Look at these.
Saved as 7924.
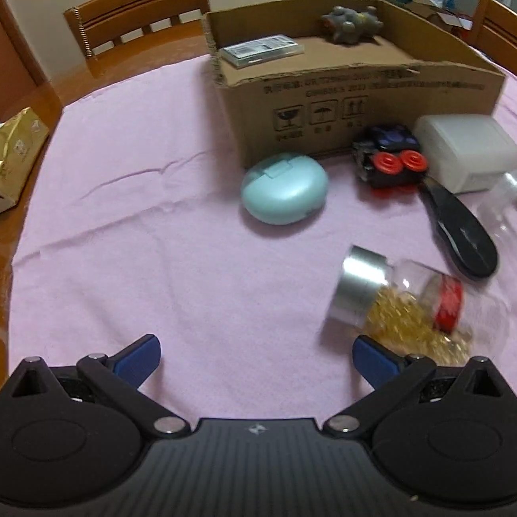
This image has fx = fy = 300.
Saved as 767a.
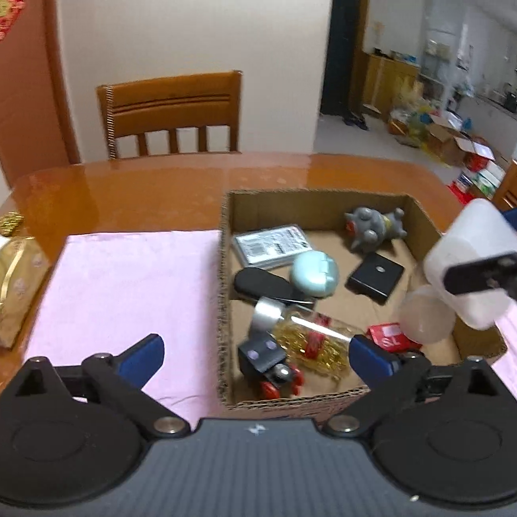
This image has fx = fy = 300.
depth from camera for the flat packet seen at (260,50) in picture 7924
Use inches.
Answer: Depth: 10.7 in.
